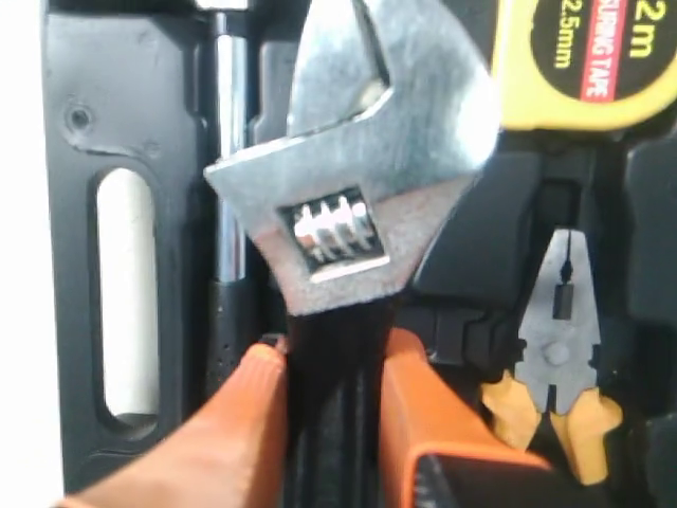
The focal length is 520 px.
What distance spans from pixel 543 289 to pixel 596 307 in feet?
0.061

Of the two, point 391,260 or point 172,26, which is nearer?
point 391,260

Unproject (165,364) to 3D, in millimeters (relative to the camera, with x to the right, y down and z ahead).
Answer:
(-63, 48, 193)

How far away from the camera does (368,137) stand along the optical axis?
0.096 metres

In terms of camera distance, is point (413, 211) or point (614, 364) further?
point (614, 364)

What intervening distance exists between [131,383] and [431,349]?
0.123 metres

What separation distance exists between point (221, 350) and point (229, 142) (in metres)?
0.077

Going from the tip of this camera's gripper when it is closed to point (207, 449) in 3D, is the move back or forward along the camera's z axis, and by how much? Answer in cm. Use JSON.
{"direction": "back", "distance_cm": 4.9}

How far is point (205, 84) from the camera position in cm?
18.3

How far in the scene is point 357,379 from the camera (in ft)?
0.382

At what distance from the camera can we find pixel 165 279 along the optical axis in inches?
7.51

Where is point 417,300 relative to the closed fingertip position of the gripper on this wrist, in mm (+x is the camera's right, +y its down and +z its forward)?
(30, -7, 71)

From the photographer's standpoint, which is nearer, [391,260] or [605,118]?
[391,260]

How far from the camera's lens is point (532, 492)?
62 mm

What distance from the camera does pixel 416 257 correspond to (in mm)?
103

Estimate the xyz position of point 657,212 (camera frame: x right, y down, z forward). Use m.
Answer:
(0.099, -0.006, 0.163)

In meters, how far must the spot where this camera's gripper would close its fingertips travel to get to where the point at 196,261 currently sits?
0.091

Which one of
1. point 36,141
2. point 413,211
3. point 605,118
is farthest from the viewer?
point 36,141

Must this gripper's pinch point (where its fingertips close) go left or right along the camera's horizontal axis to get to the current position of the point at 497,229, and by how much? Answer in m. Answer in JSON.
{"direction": "right", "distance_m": 0.055}

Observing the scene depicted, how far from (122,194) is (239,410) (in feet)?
0.482

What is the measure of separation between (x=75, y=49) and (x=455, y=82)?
0.145 metres

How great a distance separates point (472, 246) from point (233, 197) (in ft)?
0.336

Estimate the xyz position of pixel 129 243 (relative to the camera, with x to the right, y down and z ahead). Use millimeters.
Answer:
(-83, 4, 209)

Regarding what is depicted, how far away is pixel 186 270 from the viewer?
0.191 meters

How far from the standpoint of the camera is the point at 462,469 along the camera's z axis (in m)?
0.068

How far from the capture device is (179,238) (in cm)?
18.9

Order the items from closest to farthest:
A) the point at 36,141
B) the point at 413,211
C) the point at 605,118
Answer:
the point at 413,211 < the point at 605,118 < the point at 36,141
